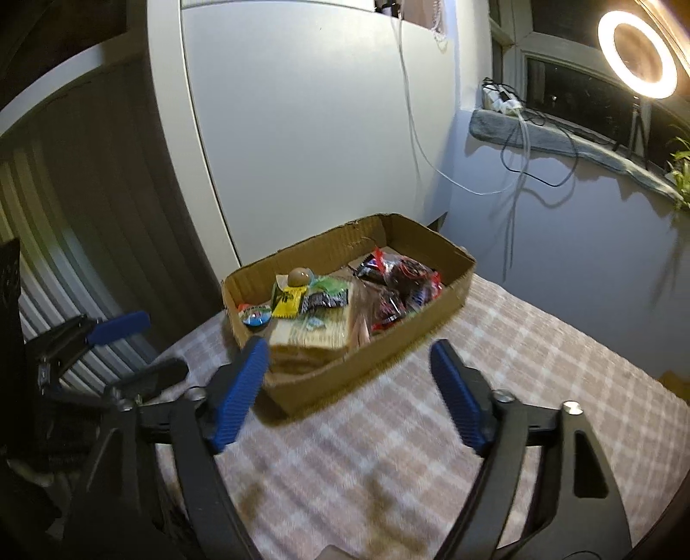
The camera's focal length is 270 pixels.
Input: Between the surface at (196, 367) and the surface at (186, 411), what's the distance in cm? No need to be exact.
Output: 25
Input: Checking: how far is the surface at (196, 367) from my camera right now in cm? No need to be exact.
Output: 26
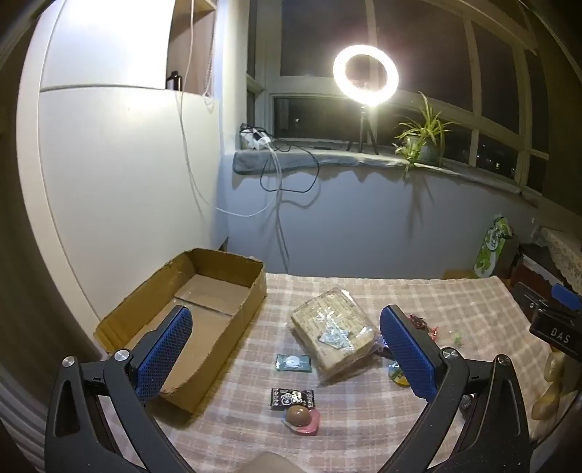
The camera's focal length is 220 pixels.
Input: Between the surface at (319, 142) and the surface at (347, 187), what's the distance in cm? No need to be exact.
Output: 76
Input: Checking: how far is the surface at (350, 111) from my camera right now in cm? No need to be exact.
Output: 126
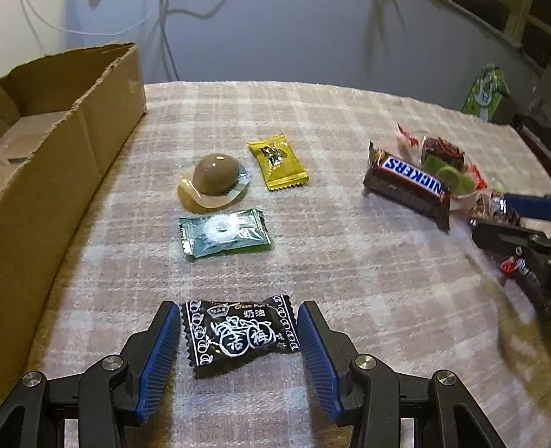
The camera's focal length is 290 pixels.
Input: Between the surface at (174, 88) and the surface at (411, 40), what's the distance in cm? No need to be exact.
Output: 70
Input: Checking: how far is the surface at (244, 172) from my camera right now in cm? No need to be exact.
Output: 18
